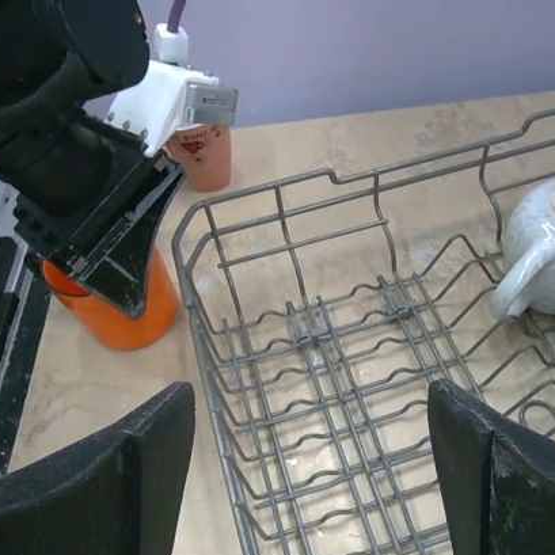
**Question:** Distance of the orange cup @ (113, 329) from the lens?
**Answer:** 435 millimeters.

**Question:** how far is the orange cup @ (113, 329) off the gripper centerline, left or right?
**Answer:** Left by 163 millimeters.

